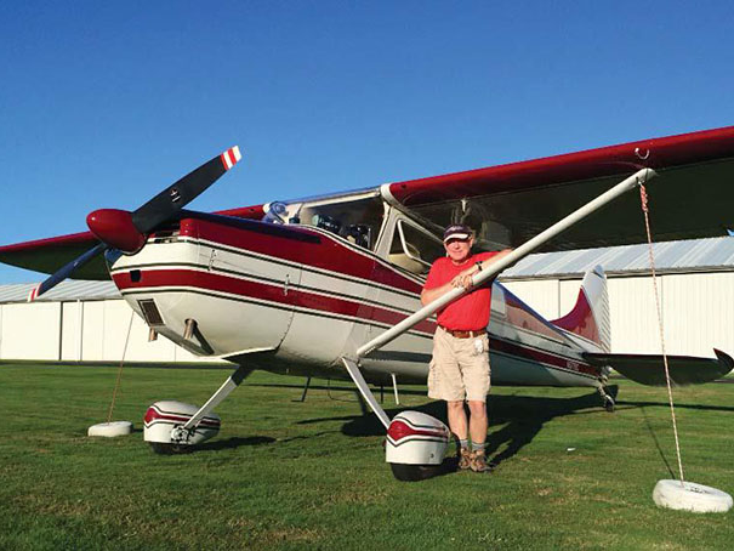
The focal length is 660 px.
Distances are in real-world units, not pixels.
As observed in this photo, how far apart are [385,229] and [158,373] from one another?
18.1m

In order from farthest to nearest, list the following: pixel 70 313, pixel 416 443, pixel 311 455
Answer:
pixel 70 313 > pixel 311 455 > pixel 416 443

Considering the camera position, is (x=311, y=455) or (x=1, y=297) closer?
(x=311, y=455)

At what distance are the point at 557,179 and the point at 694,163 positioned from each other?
118 centimetres

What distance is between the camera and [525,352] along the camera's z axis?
8646 mm

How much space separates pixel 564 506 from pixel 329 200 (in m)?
3.82

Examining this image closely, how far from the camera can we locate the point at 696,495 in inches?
143

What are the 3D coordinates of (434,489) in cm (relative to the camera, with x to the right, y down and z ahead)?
(44, 138, 424)

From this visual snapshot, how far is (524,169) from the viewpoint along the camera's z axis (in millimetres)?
6262

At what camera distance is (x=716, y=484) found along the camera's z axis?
4.41 meters

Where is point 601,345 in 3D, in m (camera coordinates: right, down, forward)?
(4.02, 1.20, 11.31)

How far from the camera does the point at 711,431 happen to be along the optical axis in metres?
7.48

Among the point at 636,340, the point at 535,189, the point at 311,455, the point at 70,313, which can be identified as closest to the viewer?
the point at 311,455

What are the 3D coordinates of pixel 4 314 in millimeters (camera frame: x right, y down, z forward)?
(-25045, 2722, 45400)

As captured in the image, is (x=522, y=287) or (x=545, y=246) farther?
(x=522, y=287)

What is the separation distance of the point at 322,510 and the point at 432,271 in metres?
2.33

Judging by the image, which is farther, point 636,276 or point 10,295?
point 10,295

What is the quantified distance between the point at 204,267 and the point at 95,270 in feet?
20.5

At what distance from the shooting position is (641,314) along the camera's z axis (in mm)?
27250

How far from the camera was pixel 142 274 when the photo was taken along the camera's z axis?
489cm

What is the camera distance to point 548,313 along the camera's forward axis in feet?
97.1

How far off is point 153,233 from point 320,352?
1.79m

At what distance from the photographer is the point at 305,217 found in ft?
21.4
